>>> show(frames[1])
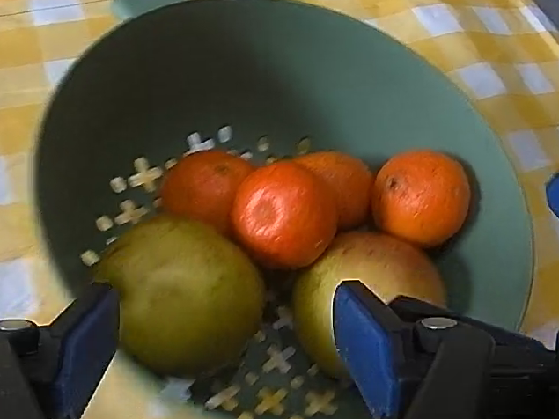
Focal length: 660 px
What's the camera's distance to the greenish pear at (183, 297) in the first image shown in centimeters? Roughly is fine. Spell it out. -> Twenty-three centimetres.
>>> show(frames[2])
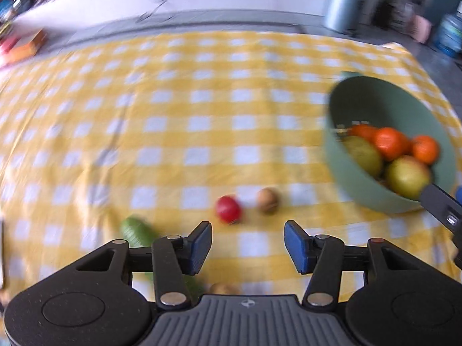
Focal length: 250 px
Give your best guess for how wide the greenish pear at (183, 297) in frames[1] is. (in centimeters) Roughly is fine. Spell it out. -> Six centimetres.
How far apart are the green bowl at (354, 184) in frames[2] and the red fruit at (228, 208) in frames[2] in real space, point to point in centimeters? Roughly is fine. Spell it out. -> Fourteen centimetres.
